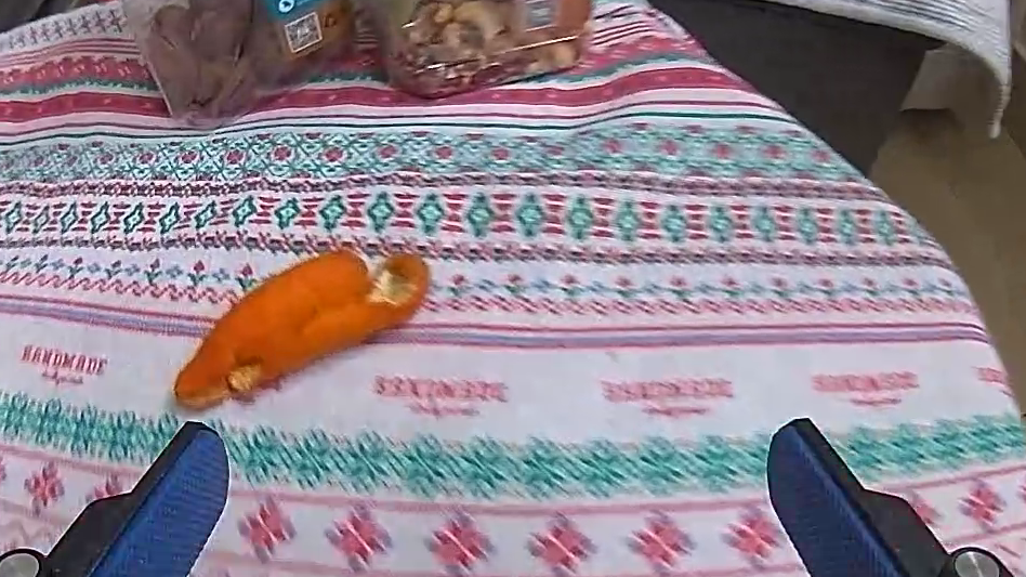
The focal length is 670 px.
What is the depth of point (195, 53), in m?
0.25
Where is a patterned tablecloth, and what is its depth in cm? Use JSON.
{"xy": [502, 188], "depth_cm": 24.5}
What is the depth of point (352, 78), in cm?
28.9
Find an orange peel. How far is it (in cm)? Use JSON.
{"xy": [307, 324], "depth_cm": 20.4}
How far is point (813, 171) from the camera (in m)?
0.25
